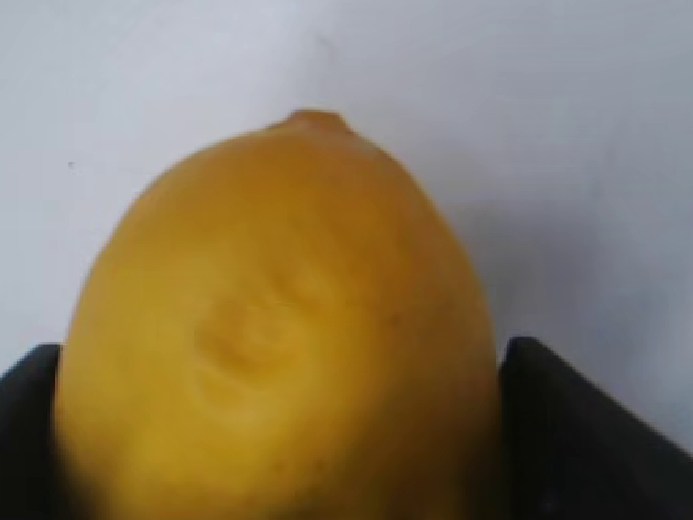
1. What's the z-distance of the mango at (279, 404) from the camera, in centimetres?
Around 7.8 cm.
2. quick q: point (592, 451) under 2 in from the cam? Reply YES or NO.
NO
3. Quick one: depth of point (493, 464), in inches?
Somewhere near 3.8 in.
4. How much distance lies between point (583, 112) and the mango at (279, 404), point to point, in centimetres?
Looks like 8.9 cm.
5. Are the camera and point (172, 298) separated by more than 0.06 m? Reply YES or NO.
YES
